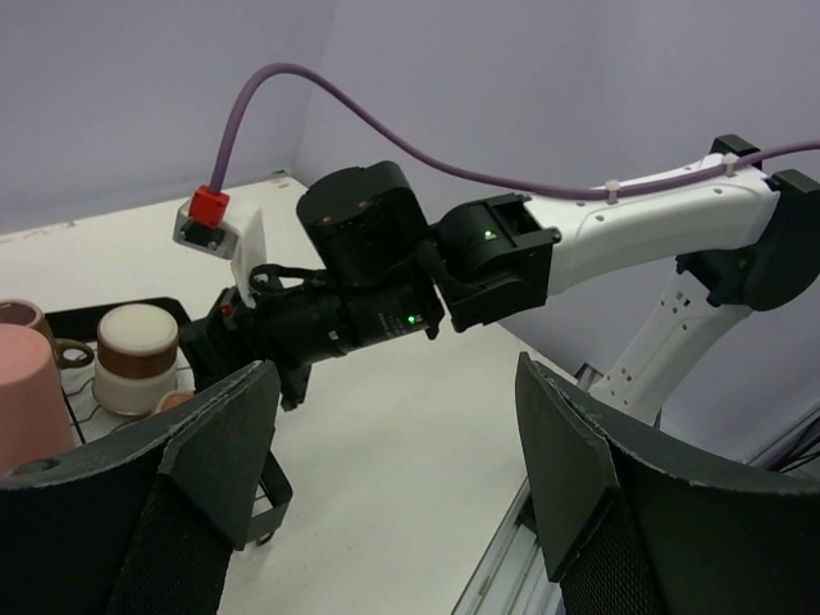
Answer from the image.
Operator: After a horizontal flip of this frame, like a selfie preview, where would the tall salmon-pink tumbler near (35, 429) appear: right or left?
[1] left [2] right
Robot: [2]
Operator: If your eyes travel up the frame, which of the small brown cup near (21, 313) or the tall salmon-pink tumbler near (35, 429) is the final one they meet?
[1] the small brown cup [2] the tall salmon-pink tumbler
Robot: [1]
